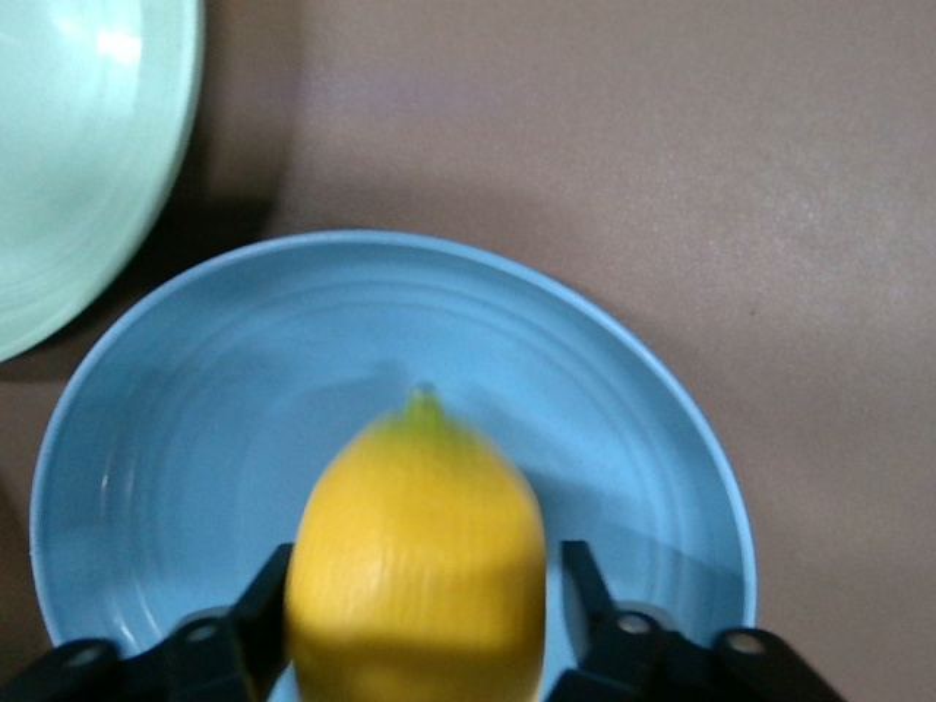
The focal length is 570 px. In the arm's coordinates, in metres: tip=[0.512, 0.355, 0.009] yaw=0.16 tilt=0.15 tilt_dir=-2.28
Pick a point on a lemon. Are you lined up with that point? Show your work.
Lemon: pixel (417, 563)
Spot straight below the gripper: (440, 538)
Error right in the image ≈ 0.006 m (measured in the arm's xy plane; from this camera angle, the point appears left of the landing spot)
Error up in the image ≈ 0.028 m (measured in the arm's xy plane; from this camera angle, the point appears below the landing spot)
Image right, in the arm's axes = (cos(yaw), sin(yaw)) = (cos(0.16), sin(0.16)) = (0.987, 0.159)
Image up, in the arm's axes = (-sin(yaw), cos(yaw)) = (-0.159, 0.987)
Move = error right · image right + error up · image up = 0.006 · (0.987, 0.159) + 0.028 · (-0.159, 0.987) = (0.001, 0.029) m
Target = tip + move = (0.512, 0.355) + (0.001, 0.029) = (0.513, 0.384) m
Length of the move = √(0.001² + 0.029²) = 0.029 m
Lined up (within 0.02 m)? 0.029 ≥ 0.02, so no
